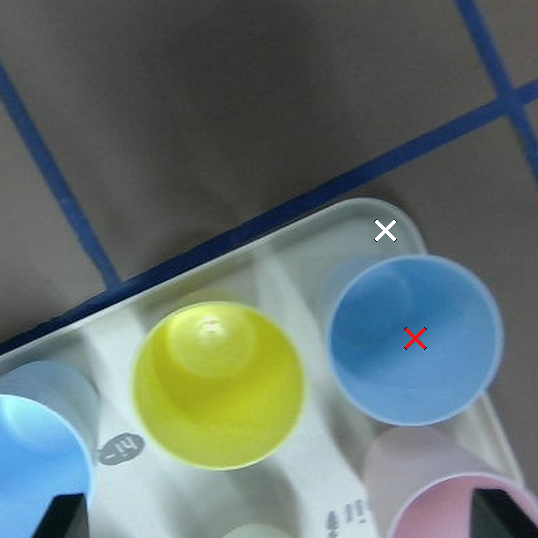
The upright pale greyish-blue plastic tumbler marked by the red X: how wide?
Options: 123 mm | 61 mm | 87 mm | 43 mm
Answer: 87 mm
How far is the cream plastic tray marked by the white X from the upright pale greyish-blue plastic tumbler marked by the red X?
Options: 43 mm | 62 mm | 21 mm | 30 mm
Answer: 62 mm
